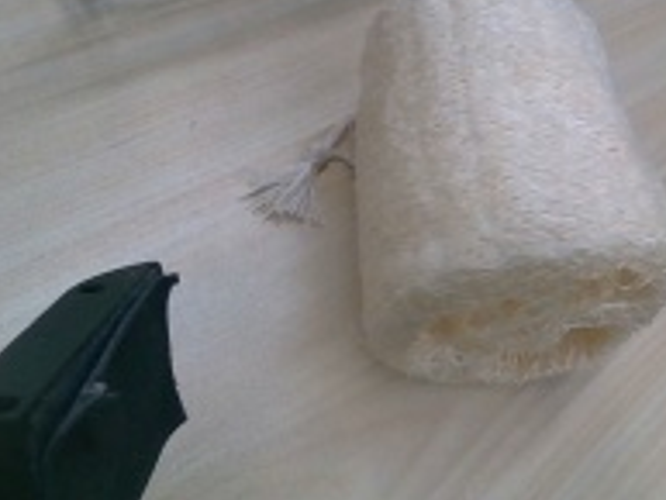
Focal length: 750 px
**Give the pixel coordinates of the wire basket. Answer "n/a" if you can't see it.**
n/a

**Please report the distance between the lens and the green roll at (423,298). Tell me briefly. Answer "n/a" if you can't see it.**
n/a

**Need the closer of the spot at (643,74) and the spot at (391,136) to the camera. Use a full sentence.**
The spot at (643,74) and the spot at (391,136) differ in depth, and the closer of them is the spot at (391,136).

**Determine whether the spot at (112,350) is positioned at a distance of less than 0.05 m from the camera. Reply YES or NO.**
NO.

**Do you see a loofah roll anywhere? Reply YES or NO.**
YES.

